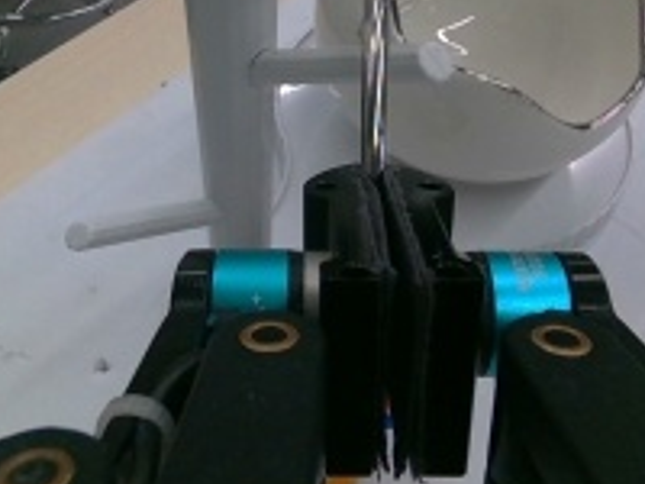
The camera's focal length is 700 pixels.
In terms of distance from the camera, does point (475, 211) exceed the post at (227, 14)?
yes

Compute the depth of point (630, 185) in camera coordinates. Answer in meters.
0.327

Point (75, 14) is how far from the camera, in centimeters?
124.4

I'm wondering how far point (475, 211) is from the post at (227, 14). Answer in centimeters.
17.6

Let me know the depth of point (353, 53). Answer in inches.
5.2

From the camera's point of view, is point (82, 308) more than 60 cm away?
no

